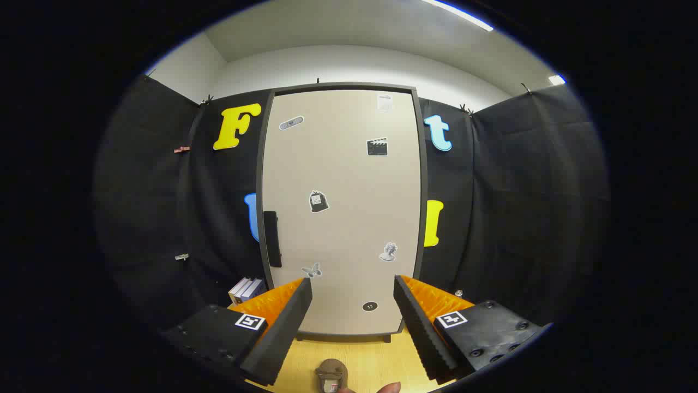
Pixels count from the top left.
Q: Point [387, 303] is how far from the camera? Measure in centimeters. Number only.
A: 32.5
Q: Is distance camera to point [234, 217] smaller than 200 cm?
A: Yes.
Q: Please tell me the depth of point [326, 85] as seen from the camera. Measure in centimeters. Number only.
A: 28.3
